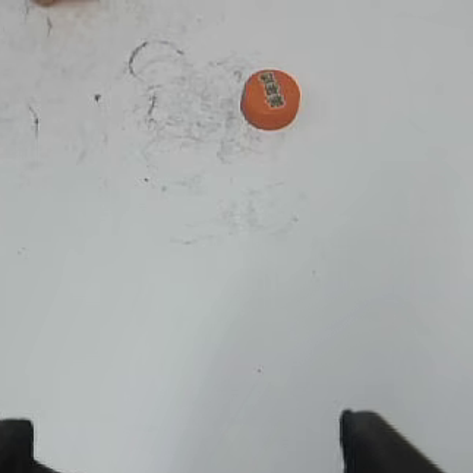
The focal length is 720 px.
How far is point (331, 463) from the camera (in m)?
0.306
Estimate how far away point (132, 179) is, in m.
0.354
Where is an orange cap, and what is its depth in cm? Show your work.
Position in the image: (273, 94)
Opposite edges: (270, 69), (270, 129)
Span in the image = 129 - 69 = 60 px
True span: about 3.1 cm
Distance from the camera = focal length * true span / span in the image = 720 * 3.1 / 60 = 37.2 cm
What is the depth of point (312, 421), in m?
0.312
